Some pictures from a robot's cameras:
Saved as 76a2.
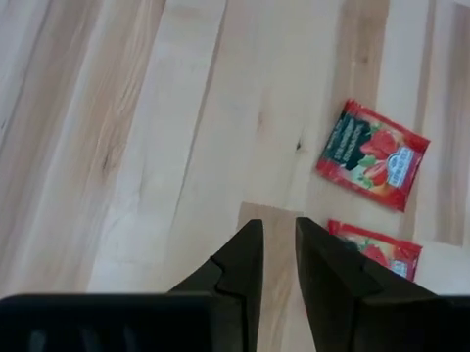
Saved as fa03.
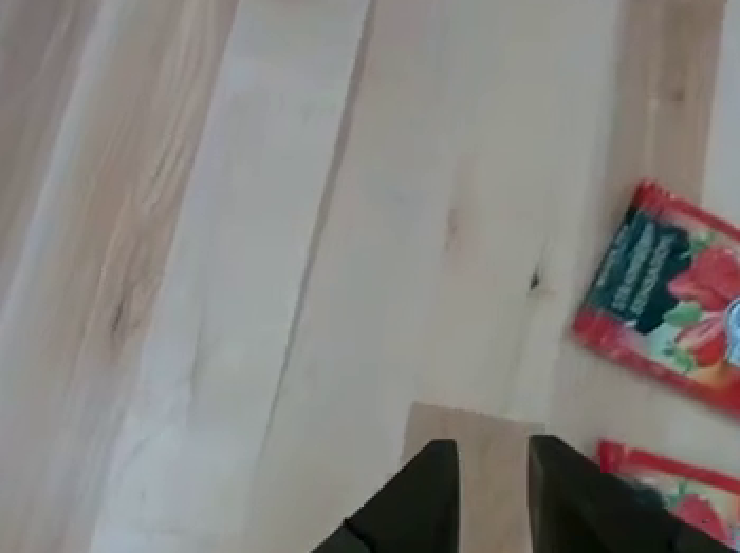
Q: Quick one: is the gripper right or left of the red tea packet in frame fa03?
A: left
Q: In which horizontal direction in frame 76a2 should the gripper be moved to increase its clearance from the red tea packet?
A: left
